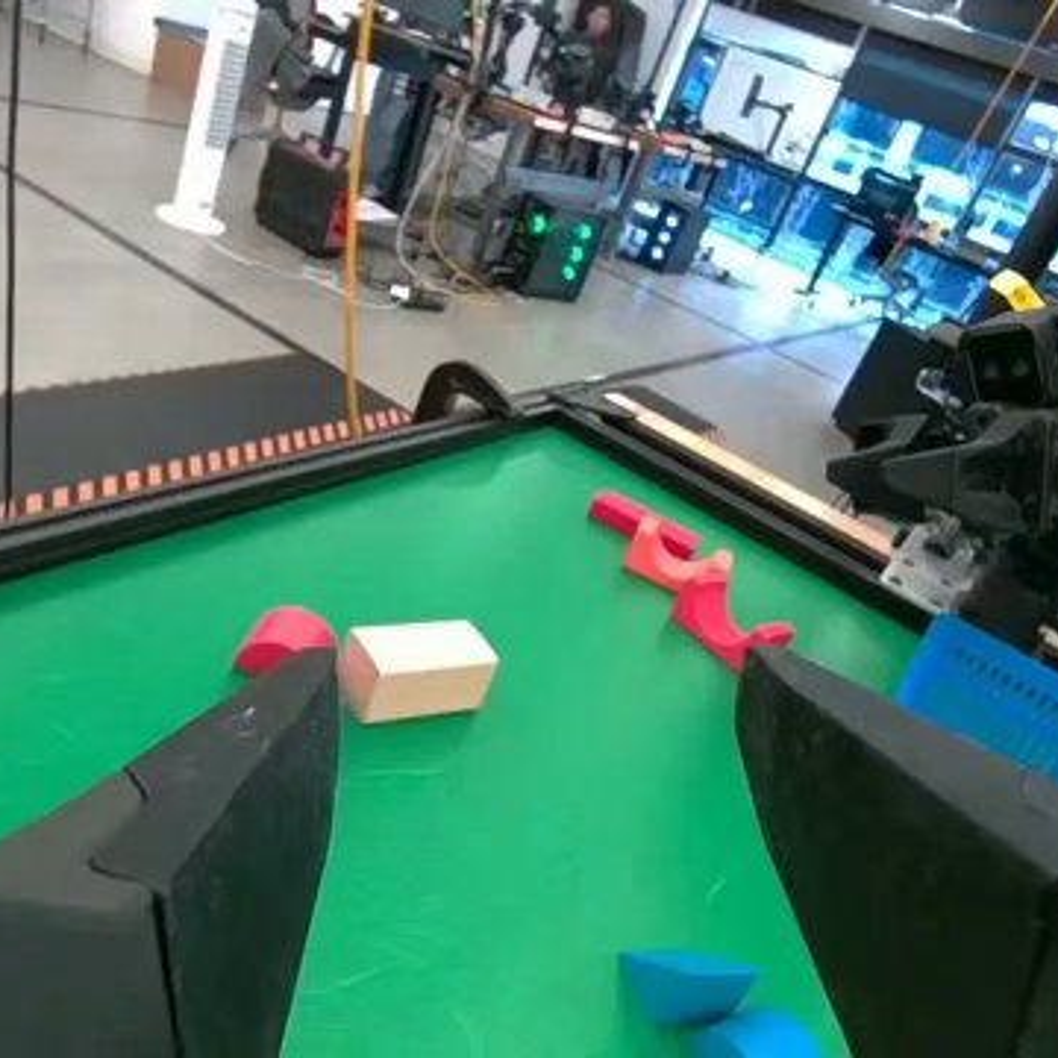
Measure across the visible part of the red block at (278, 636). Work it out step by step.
True size ~ 3.8 cm
Endpoints: (239, 650), (325, 620)
Apparent size = sqrt((325 - 239)**2 + (650 - 620)**2) = 91 px
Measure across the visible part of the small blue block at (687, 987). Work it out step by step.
True size ~ 3.7 cm
Endpoints: (633, 987), (747, 987)
Apparent size = 747 - 633 = 114 px
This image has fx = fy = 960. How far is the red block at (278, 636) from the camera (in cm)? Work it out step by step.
Distance = focal length * true size / apparent size = 960 * 3.8 / 91 = 40.1 cm
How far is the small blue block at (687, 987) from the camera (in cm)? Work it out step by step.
Distance = focal length * true size / apparent size = 960 * 3.7 / 114 = 31.2 cm
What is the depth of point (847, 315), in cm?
528.8
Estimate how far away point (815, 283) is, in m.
5.278
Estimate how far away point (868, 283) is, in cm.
520.7
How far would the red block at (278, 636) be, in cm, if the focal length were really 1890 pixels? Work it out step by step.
Distance = focal length * true size / apparent size = 1890 * 3.8 / 91 = 78.9 cm
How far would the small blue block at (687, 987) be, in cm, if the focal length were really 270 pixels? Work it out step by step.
Distance = focal length * true size / apparent size = 270 * 3.7 / 114 = 8.8 cm
